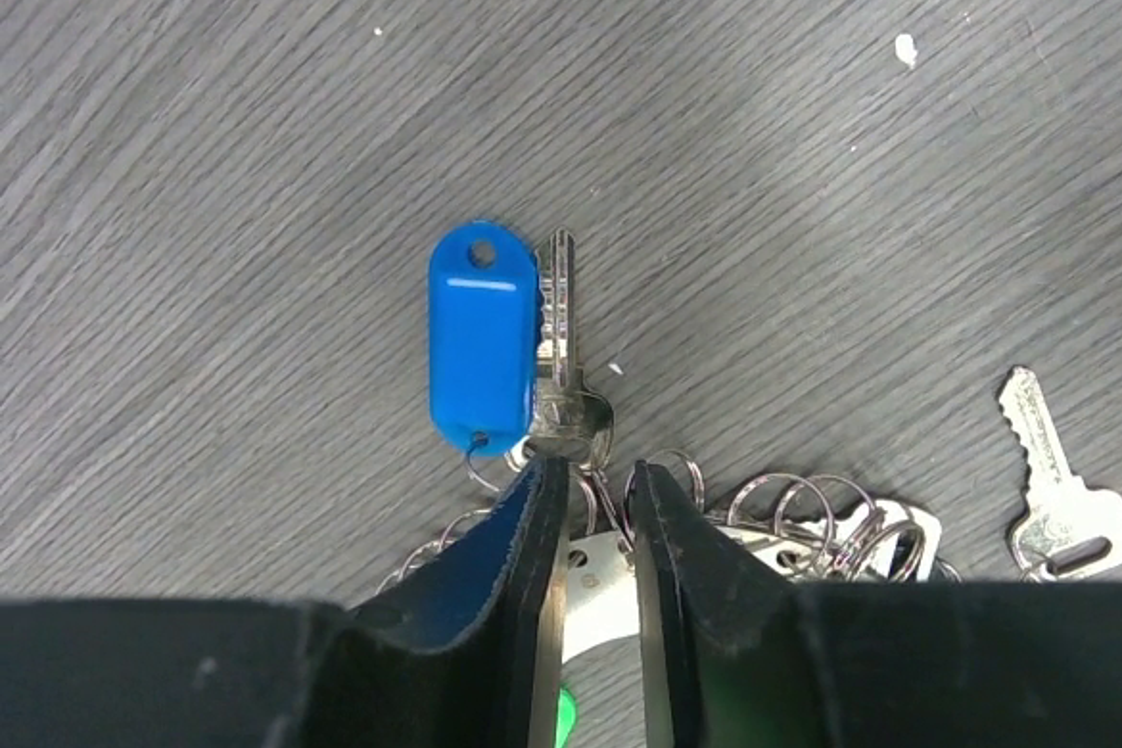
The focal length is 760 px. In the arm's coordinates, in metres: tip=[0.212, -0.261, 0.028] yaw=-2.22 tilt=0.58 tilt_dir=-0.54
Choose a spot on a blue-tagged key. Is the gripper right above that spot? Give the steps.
Blue-tagged key: pixel (484, 273)
Going straight down, the gripper lands at: (603, 451)
Error right in the picture ~ -0.022 m
Error up in the picture ~ 0.039 m
Picture right, in the arm's axes = (cos(yaw), sin(yaw)) = (cos(-2.22), sin(-2.22)) = (-0.605, -0.797)
Picture up, in the arm's axes = (-sin(yaw), cos(yaw)) = (0.797, -0.605)
Move = error right * picture right + error up * picture up = -0.022 * (-0.605, -0.797) + 0.039 * (0.797, -0.605) = (0.044, -0.006) m
Goal = tip + move = (0.212, -0.261) + (0.044, -0.006) = (0.256, -0.267) m
Distance to move = sqrt(0.044**2 + (-0.006)**2) = 0.044 m
Lined up (within 0.02 m)? 0.044 >= 0.02, so no
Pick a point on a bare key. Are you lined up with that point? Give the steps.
Bare key: pixel (1076, 534)
Going straight down, the gripper lands at: (603, 451)
Error right in the picture ~ 0.102 m
Error up in the picture ~ -0.017 m
Picture right, in the arm's axes = (cos(yaw), sin(yaw)) = (cos(-2.22), sin(-2.22)) = (-0.605, -0.797)
Picture up, in the arm's axes = (-sin(yaw), cos(yaw)) = (0.797, -0.605)
Move = error right * picture right + error up * picture up = 0.102 * (-0.605, -0.797) + (-0.017) * (0.797, -0.605) = (-0.075, -0.071) m
Goal = tip + move = (0.212, -0.261) + (-0.075, -0.071) = (0.137, -0.332) m
Distance to move = sqrt((-0.075)**2 + (-0.071)**2) = 0.103 m
Lined up (within 0.02 m)? 0.103 >= 0.02, so no
